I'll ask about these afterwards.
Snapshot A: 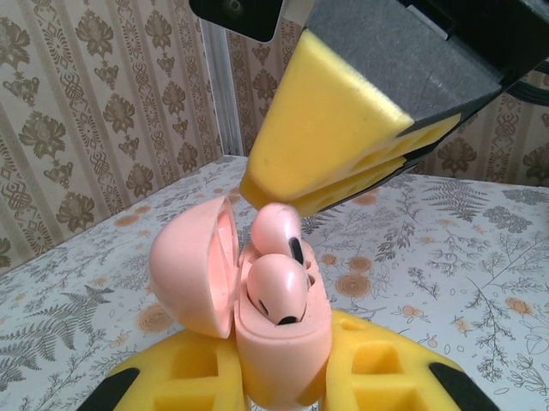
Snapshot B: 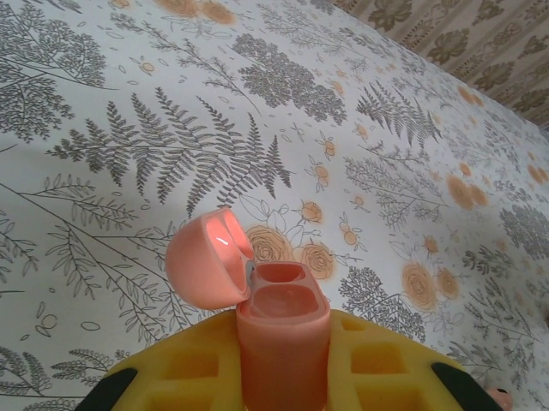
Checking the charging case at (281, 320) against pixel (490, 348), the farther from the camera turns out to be pixel (490, 348).
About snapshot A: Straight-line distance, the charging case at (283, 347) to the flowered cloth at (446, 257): 16.0 inches.
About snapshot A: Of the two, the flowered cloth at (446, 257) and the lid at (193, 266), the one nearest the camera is the lid.
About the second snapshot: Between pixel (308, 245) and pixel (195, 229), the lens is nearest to pixel (195, 229).
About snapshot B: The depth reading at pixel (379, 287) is 10.3 inches.
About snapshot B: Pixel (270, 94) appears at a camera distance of 11.8 inches.
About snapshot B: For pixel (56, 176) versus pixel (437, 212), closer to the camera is pixel (56, 176).
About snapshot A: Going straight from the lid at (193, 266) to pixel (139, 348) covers 12.7 inches.
